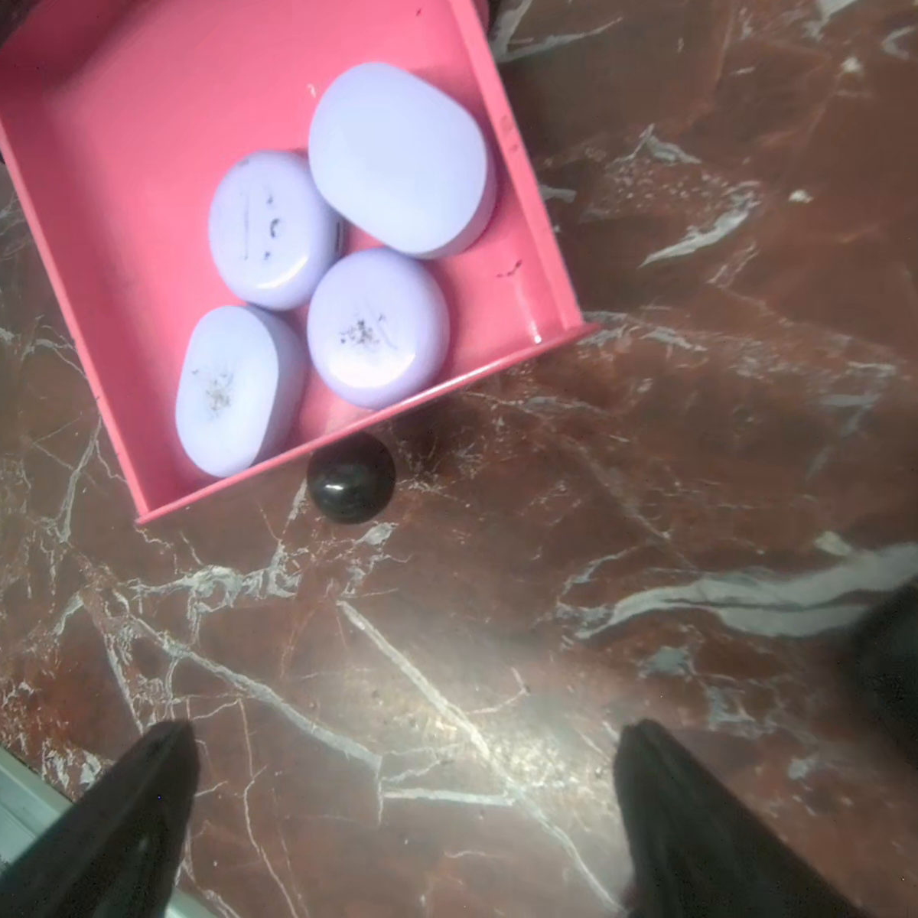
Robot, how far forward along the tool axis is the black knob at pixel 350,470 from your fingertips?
0.084 m
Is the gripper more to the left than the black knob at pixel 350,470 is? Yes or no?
No
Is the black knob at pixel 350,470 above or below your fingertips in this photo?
Above
